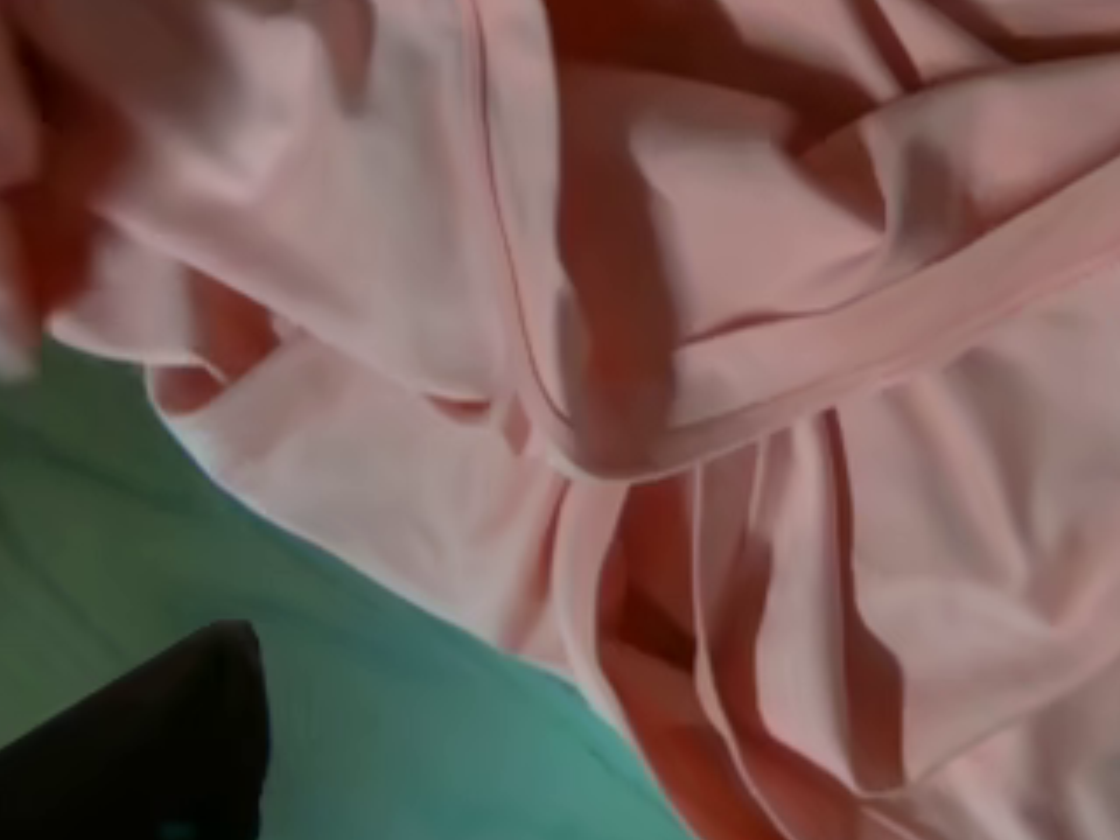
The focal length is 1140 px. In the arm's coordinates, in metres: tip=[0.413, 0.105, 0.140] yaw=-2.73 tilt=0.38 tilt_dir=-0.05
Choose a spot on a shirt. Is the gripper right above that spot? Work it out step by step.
Shirt: at (999, 376)
Where the gripper would land: (936, 324)
Offset right in the picture ~ 0.011 m
Offset up in the picture ~ -0.013 m
Picture right, in the arm's axes = (cos(yaw), sin(yaw)) = (cos(-2.73), sin(-2.73)) = (-0.916, -0.400)
Picture up, in the arm's axes = (-sin(yaw), cos(yaw)) = (0.400, -0.916)
Move = offset right * picture right + offset up * picture up = 0.011 * (-0.916, -0.400) + (-0.013) * (0.400, -0.916) = (-0.015, 0.008) m
New position = tip + move = (0.413, 0.105) + (-0.015, 0.008) = (0.398, 0.113) m
Distance to move = sqrt((-0.015)**2 + 0.008**2) = 0.017 m
Lined up (within 0.02 m)? 0.017 < 0.02, so yes
